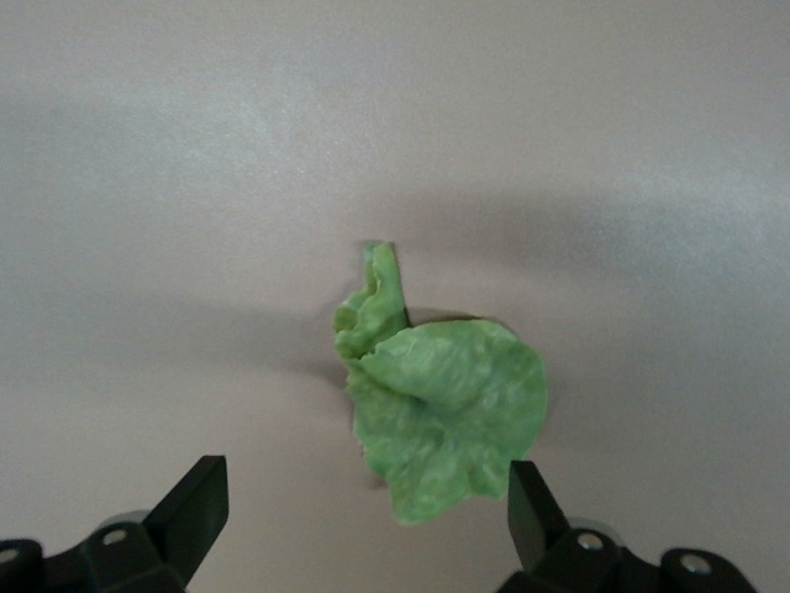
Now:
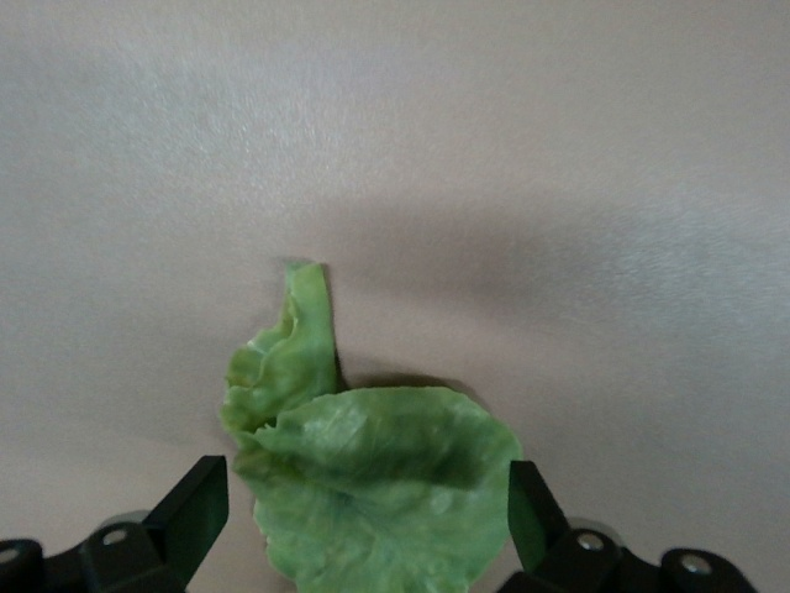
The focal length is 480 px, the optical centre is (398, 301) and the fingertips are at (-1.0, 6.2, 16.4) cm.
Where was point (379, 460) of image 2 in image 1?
[444, 373]
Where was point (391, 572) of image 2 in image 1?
[458, 457]
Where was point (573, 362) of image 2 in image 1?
[575, 296]
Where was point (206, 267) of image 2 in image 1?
[307, 253]
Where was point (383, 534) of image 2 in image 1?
[450, 428]
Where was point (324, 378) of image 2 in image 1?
[399, 321]
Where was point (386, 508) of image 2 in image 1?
[452, 408]
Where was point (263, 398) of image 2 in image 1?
[361, 337]
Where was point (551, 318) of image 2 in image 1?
[556, 265]
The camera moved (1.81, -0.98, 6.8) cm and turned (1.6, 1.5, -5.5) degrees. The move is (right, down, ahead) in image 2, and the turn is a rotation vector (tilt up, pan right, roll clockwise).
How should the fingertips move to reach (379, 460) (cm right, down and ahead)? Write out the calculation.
Match in image 1: (444, 373)
Lens distortion: small
Without the rotation = (444, 373) rotated by (-1.6, -1.5, 5.5) degrees = (424, 390)
Parallax in y = 390 - 460 = -70 px
Pixels from centre = 390 - 301 = 89 px
Depth = (focal length · move down - pixels from centre · move ahead) / parallax = (480 · (-0.98) - 89 · 6.8) / (-70) = (-470.4 - 605.2) / (-70) = -1075.6 / (-70) = 15.4 cm
Right of the camera = (x - centre x) · depth / focal length = (379 - 398) · 15.4 / 480 = -0.6 cm
Down from the camera = (y - centre y) · depth / focal length = (460 - 301) · 15.4 / 480 = 5.1 cm
Offset = (right, down, depth) - fingertips = (-0.6, 5.1, 15.4) - (-1.0, 6.2, 16.4) = (0.4, -1.1, -1.0) cm
Between the fingers? maybe
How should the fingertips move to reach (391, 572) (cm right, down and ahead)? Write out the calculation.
Match in image 1: (458, 457)
Lens distortion: small
Without the rotation = (458, 457) rotated by (-1.6, -1.5, 5.5) degrees = (430, 476)
Parallax in y = 476 - 572 = -96 px
Pixels from centre = 476 - 301 = 175 px
Depth = (focal length · move down - pixels from centre · move ahead) / parallax = (480 · (-0.98) - 175 · 6.8) / (-96) = (-470.4 - 1190) / (-96) = -1660.4 / (-96) = 17.3 cm
Right of the camera = (x - centre x) · depth / focal length = (391 - 398) · 17.3 / 480 = -0.3 cm
Down from the camera = (y - centre y) · depth / focal length = (572 - 301) · 17.3 / 480 = 9.8 cm
Offset = (right, down, depth) - fingertips = (-0.3, 9.8, 17.3) - (-1.0, 6.2, 16.4) = (0.7, 3.6, 0.9) cm
Between the fingers? no
